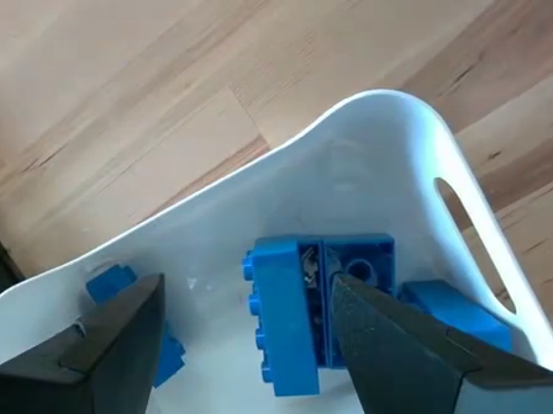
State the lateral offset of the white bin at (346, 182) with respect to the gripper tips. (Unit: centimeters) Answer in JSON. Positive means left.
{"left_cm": -5.5}
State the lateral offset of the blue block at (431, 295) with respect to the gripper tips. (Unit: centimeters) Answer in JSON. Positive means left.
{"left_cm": -8.6}
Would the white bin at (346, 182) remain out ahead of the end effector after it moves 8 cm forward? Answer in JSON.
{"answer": true}
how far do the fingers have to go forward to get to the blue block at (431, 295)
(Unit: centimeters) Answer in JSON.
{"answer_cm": 6.2}
